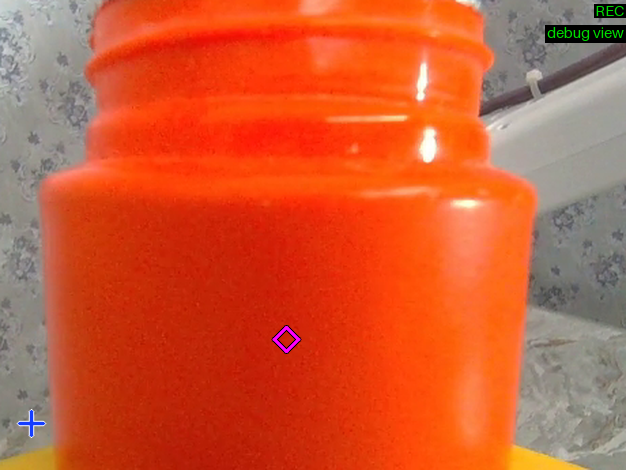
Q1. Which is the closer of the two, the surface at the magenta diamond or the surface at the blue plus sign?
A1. surface at the magenta diamond

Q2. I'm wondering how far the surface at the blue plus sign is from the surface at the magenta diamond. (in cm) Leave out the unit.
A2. 62.4

